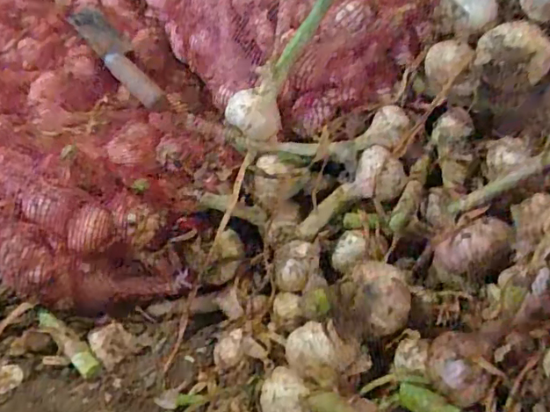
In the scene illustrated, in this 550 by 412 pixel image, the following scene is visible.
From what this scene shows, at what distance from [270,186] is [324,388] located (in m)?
0.185

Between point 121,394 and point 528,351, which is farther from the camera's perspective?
point 121,394

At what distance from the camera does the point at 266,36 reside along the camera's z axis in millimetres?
562

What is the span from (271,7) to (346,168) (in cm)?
18.5

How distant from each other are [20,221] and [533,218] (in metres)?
0.462

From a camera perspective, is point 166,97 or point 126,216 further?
point 166,97

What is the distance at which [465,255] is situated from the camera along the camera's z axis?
17.66 inches

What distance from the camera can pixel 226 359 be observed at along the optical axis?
20.58 inches

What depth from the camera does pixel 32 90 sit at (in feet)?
2.067

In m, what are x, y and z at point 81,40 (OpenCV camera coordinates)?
(-0.263, -0.224, 0.699)

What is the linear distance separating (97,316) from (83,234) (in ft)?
0.381

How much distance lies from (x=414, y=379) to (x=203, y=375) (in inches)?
8.06

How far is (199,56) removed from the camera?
2.010ft

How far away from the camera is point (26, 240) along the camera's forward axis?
0.529 m

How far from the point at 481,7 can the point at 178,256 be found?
0.359 m

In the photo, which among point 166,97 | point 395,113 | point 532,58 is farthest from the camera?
point 166,97

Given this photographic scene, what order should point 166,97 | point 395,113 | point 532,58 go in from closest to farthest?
point 532,58 → point 395,113 → point 166,97

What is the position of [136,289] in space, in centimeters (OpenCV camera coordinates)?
(-14.9, 9.0, 56.9)

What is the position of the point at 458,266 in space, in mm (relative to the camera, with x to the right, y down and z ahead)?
(149, 49, 459)

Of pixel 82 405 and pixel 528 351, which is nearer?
pixel 528 351

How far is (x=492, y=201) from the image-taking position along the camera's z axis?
0.453 m

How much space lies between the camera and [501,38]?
17.26 inches

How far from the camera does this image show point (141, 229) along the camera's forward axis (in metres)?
0.511
